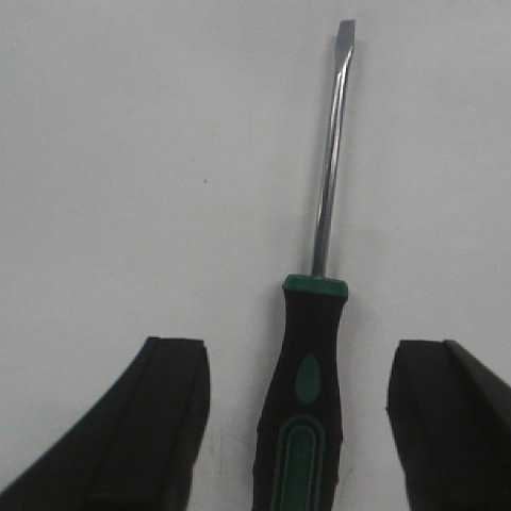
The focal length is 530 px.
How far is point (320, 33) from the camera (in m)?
0.216
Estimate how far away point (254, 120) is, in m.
0.216
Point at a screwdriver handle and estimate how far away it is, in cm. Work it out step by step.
Position in the image: (299, 425)
Edges: (269, 391), (339, 399)
Span in the image = √((339 − 269)² + (399 − 391)²) = 70 px
Actual span ≈ 2.6 cm
Depth = focal length × actual span / span in the image = 530 × 2.6 / 70 = 19.7 cm
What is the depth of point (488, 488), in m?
0.076
